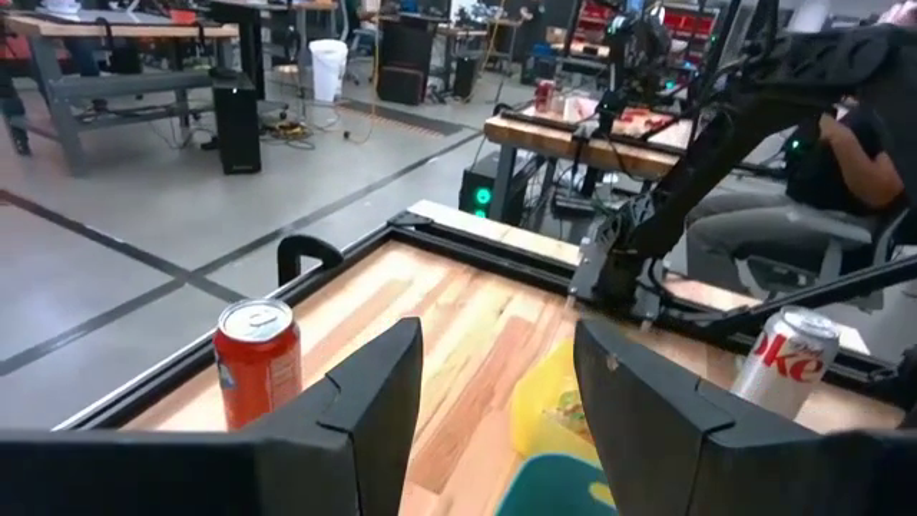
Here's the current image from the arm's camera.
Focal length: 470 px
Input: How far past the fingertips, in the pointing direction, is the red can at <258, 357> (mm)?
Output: 216 mm
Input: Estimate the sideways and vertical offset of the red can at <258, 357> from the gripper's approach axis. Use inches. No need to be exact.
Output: left by 7 in / down by 5 in
